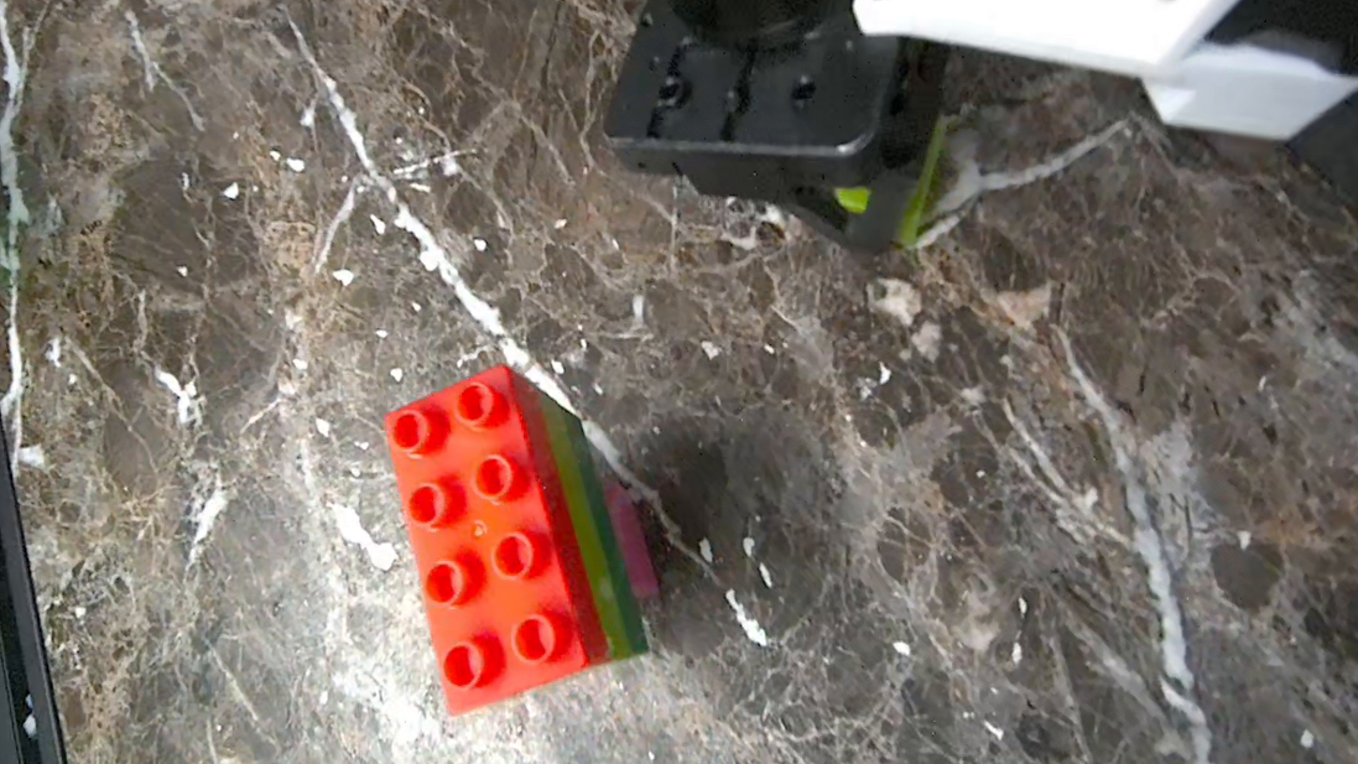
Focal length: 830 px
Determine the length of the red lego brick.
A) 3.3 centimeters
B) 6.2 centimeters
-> B
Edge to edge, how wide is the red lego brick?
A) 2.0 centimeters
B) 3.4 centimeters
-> B
